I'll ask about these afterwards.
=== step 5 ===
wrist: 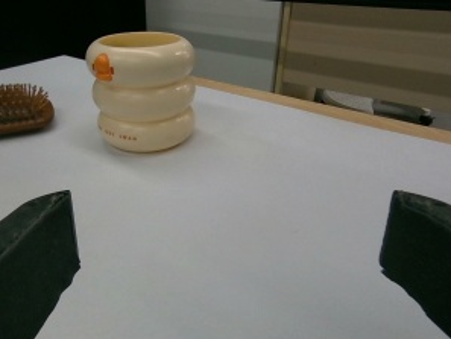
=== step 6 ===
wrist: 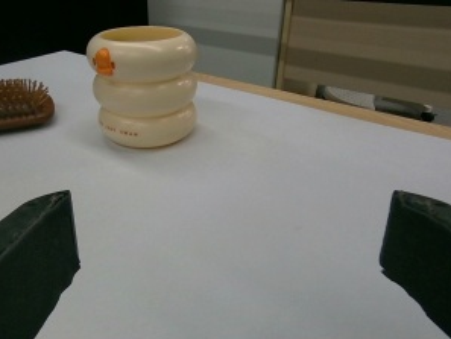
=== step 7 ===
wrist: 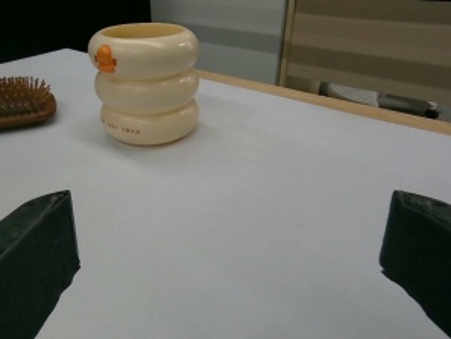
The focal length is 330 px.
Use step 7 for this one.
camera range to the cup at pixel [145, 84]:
29.1 centimetres
